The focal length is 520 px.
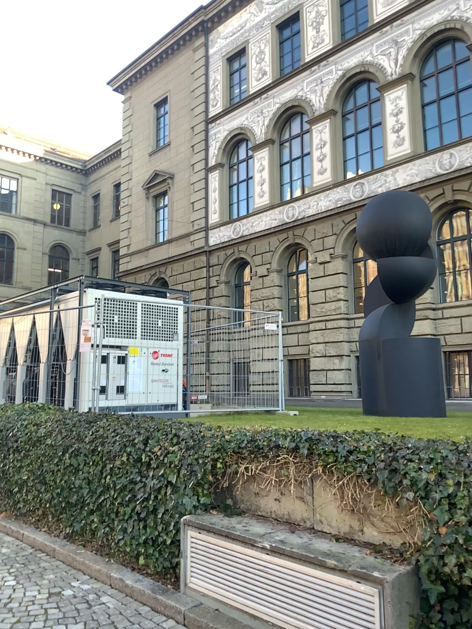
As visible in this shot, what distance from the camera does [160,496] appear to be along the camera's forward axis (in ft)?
13.7

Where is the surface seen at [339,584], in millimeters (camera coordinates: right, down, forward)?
(562, 1495, 2816)

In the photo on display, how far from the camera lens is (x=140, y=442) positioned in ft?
15.6

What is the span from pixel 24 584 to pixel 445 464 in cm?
329

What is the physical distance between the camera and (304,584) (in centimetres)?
297

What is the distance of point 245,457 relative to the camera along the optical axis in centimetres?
387

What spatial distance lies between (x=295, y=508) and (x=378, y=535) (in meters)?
0.67

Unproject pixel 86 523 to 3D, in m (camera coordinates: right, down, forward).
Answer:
(-1.41, 2.04, 4.93)

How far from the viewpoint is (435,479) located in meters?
2.76

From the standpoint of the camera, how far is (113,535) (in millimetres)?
4559

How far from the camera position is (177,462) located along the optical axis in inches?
168

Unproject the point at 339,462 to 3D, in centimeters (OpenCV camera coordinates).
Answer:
(66, 97, 329)

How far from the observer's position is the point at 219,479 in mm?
3965

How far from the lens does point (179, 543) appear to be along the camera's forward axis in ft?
12.7
